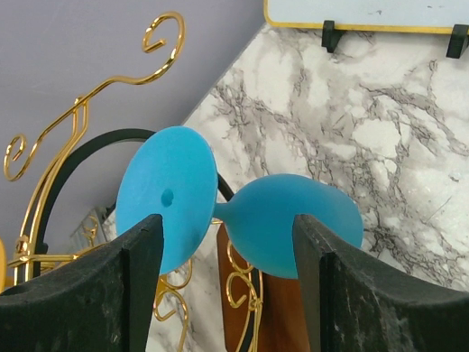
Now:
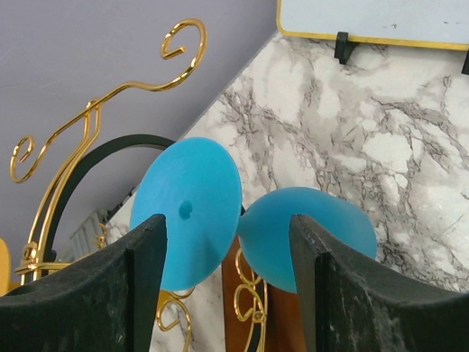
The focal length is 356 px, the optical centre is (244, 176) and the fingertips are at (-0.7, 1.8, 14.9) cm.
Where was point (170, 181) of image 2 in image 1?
[151, 171]
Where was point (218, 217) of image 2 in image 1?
[199, 203]
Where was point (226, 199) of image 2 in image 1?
[206, 184]
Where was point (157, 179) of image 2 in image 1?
[139, 169]
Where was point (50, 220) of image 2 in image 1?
[41, 214]
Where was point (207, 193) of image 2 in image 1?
[188, 180]
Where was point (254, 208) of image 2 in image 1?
[240, 195]
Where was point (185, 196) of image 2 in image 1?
[166, 184]
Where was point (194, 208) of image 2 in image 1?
[175, 196]
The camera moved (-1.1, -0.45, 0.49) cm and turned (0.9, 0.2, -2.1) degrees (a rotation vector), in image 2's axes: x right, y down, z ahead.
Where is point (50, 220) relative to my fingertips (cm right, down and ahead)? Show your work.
In image 1: (41, 214)
Lens distortion: small, but there's too little parallax to triangulate reliably
Depth ≈ 21.9 cm
Right of the camera = (x − centre x) × depth / focal length = (50 − 244) × 21.9 / 356 = -11.9 cm
Down from the camera = (y − centre y) × depth / focal length = (220 − 176) × 21.9 / 356 = 2.7 cm
From the fingertips = (right, down, depth) − fingertips = (-11.9, 2.7, 21.9) − (-0.7, 1.8, 14.9) = (-11.2, 0.9, 7.0) cm
Is that point where the fingertips would close? no
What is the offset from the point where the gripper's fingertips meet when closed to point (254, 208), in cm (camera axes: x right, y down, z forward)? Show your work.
In image 1: (240, 195)
Lens distortion: small
Without the rotation = (240, 195) rotated by (-0.9, -0.2, 2.1) degrees = (238, 200)
Parallax in x = 238 − 254 = -16 px
Pixels from centre = 238 − 244 = -6 px
Depth = (focal length × move right − pixels from centre × move ahead) / parallax = (356 × (-1.1) − (-6) × 0.49) / (-16) = (-391.6 − (-2.94)) / (-16) = -388.66 / (-16) = 24.3 cm
Right of the camera = (x − centre x) × depth / focal length = (254 − 244) × 24.3 / 356 = 0.7 cm
Down from the camera = (y − centre y) × depth / focal length = (208 − 176) × 24.3 / 356 = 2.2 cm
From the fingertips = (right, down, depth) − fingertips = (0.7, 2.2, 24.3) − (-0.7, 1.8, 14.9) = (1.4, 0.4, 9.4) cm
Is that point where the fingertips would close? no
